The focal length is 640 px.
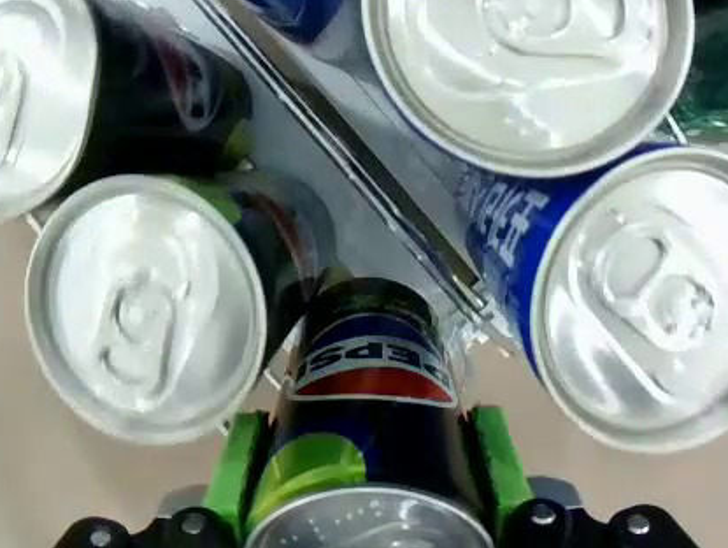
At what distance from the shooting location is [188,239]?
115 millimetres

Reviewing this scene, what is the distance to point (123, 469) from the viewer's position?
0.271 meters

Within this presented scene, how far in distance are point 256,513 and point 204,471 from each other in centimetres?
17.5

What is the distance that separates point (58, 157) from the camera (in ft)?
0.372

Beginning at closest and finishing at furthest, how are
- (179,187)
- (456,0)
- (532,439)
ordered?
(456,0)
(179,187)
(532,439)

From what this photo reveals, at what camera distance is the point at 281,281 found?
0.423 feet

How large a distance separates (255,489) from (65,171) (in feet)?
0.239

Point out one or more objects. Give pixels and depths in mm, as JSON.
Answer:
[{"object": "black can", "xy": [365, 406], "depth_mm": 125}, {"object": "thin rail", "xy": [335, 153], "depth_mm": 230}]

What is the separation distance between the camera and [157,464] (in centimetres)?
26.9

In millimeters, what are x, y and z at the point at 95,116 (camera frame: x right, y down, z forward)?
(-50, -29, 109)

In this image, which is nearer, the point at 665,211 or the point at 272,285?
the point at 665,211

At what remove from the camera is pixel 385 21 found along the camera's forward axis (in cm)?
9.0

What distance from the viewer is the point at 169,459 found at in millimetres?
268

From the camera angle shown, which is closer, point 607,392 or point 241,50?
point 607,392

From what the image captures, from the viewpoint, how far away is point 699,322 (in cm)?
9.7

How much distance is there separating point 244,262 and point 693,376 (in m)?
0.083

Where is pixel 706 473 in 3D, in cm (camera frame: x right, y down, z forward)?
(16.0, 9.5, 25.8)
